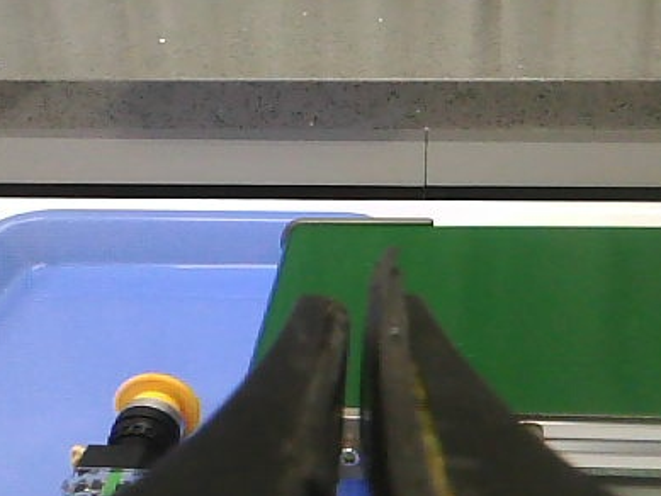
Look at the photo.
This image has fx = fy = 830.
[INFO] point x=31, y=415 to point x=588, y=461 depth separation: 4.3 inches.
[INFO] point x=410, y=488 camera range: 2.9 inches.
[INFO] point x=378, y=55 z-depth: 25.3 inches.
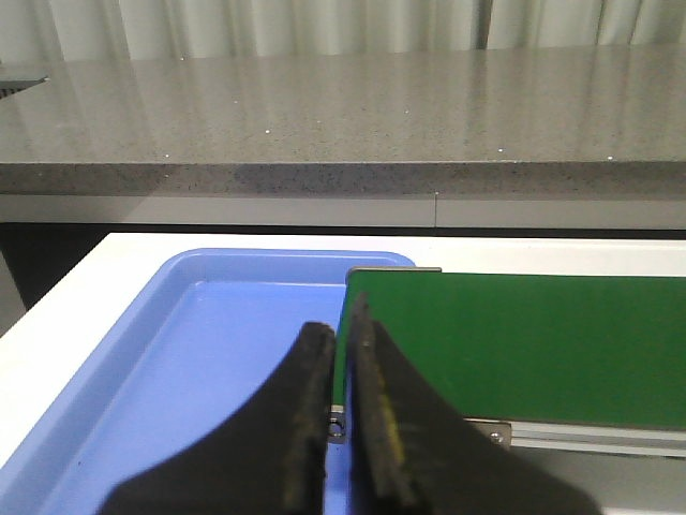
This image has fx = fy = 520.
[INFO] point x=215, y=258 to point x=315, y=332 depth separation: 17.8 inches.
[INFO] point x=39, y=44 camera range: 48.9 inches.
[INFO] point x=635, y=405 z-depth: 12.0 inches.
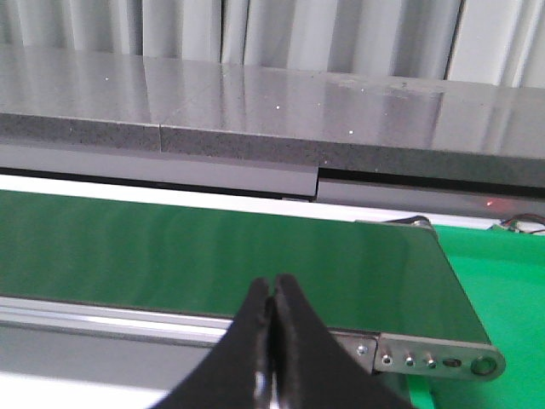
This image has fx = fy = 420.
[INFO] point x=332, y=30 to point x=25, y=319 depth separation: 29.3 inches.
[INFO] point x=324, y=141 camera range: 21.9 inches.
[INFO] point x=341, y=356 z-depth: 2.9 inches.
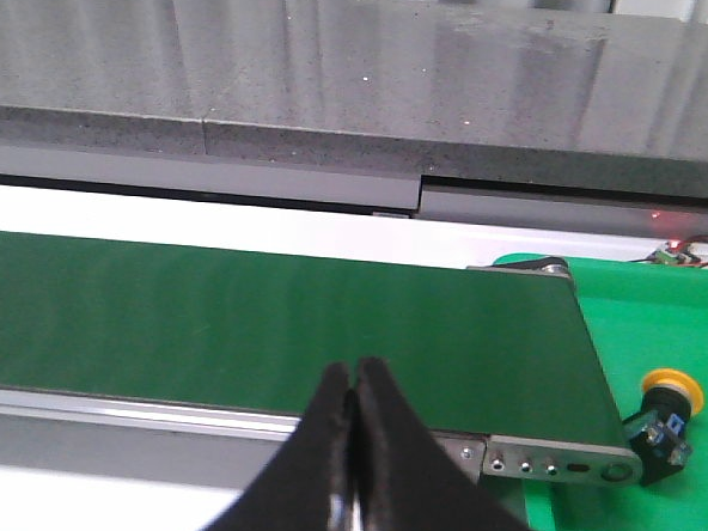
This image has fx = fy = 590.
[INFO] point x=472, y=374 to point x=445, y=458 depth separation: 10.7 inches.
[INFO] point x=189, y=471 camera range: 14.7 inches.
[INFO] point x=18, y=459 z-depth: 14.5 inches.
